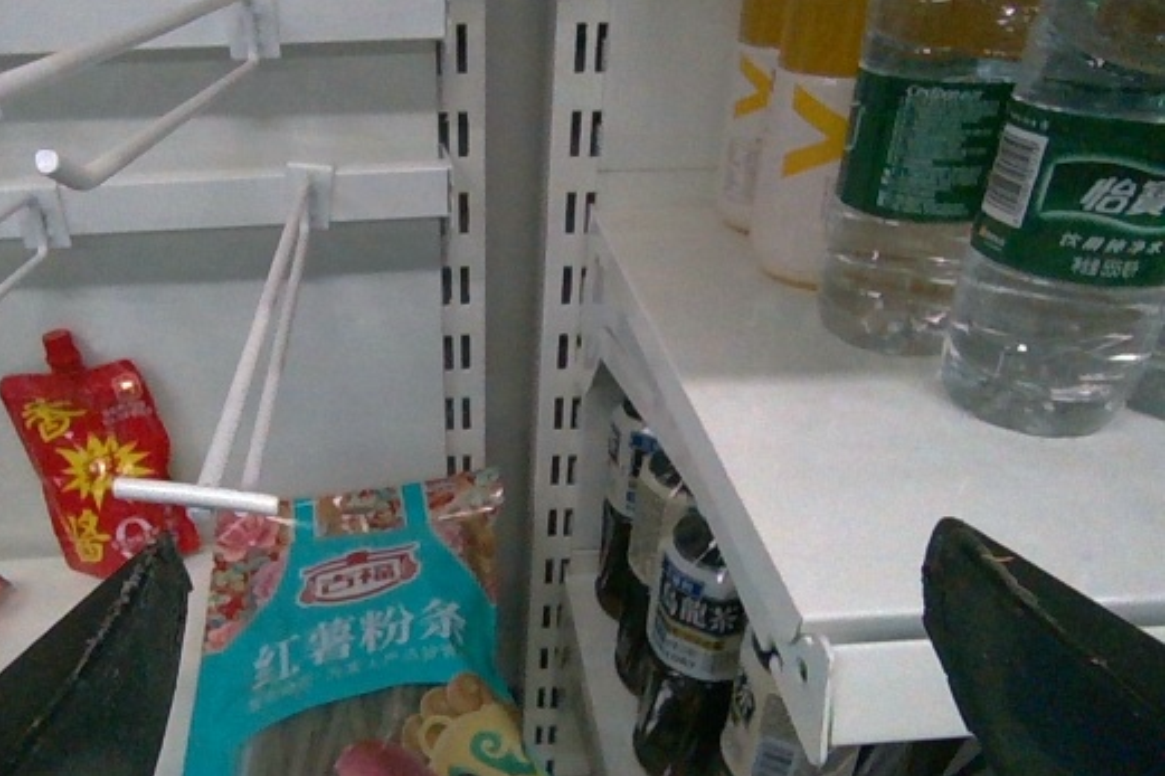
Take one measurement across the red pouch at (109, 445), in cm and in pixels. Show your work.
Real size ≈ 8.4 cm
Edges: (39, 474), (161, 425)
Size in the image = √((161 − 39)² + (474 − 425)²) = 131 px
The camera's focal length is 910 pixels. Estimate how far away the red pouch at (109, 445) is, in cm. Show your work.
Depth = focal length × real size / size in the image = 910 × 8.4 / 131 = 58.4 cm
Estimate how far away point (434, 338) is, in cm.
59.6
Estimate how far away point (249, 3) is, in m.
0.437
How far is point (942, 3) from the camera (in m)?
0.321
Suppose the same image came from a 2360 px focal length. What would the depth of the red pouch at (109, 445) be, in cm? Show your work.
Depth = focal length × real size / size in the image = 2360 × 8.4 / 131 = 151.3 cm
